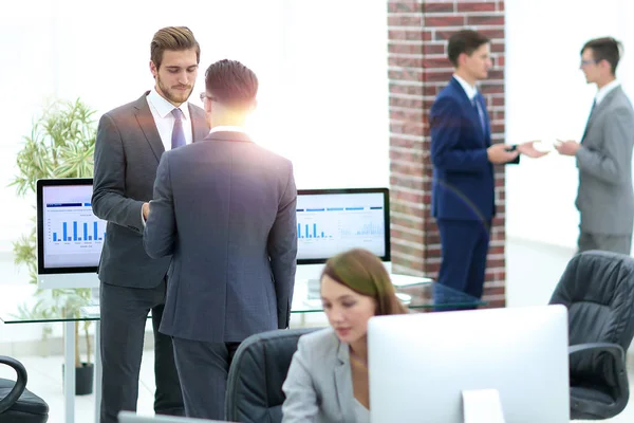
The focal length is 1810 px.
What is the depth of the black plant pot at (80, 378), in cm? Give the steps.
Edge pixels: (81, 362), (81, 395)
Actual size: about 17.1 cm
Apparent size = 395 - 362 = 33 px
Distance = focal length * actual size / apparent size = 1810 * 17.1 / 33 = 937.9 cm
